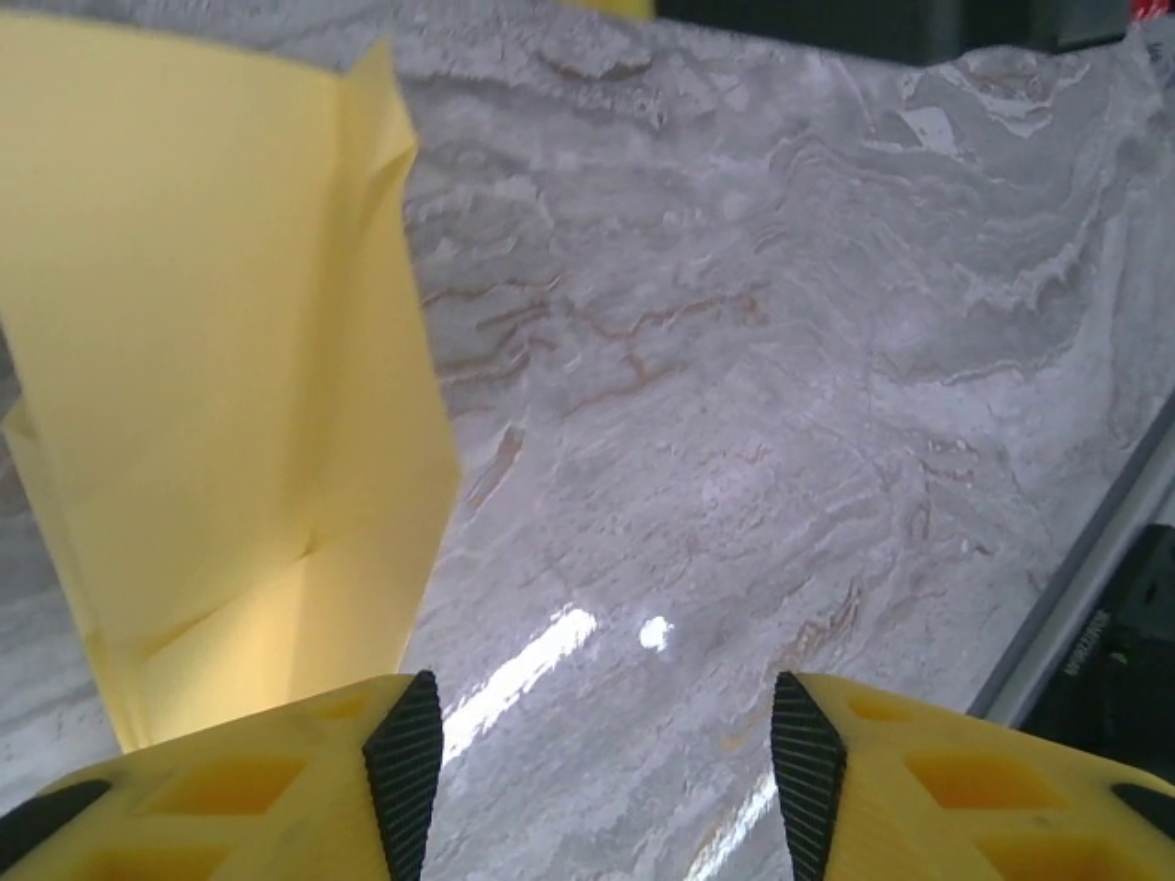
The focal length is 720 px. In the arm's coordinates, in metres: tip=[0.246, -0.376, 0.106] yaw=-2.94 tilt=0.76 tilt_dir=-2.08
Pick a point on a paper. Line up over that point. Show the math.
Paper: pixel (230, 439)
Going straight down, the gripper lands at: (417, 628)
Gap right in the image: about -0.039 m
Gap up in the image: about 0.042 m
Image right, in the arm's axes = (cos(yaw), sin(yaw)) = (cos(-2.94), sin(-2.94)) = (-0.980, -0.200)
Image up, in the arm's axes = (-sin(yaw), cos(yaw)) = (0.200, -0.980)
Move = gap right * image right + gap up * image up = -0.039 * (-0.980, -0.200) + 0.042 * (0.200, -0.980) = (0.047, -0.033) m
Target = tip + move = (0.246, -0.376) + (0.047, -0.033) = (0.293, -0.409) m
Distance to move = sqrt(0.047^2 + (-0.033)^2) = 0.057 m
Lined up before moving (within 0.02 m)? 0.057 >= 0.02, so no
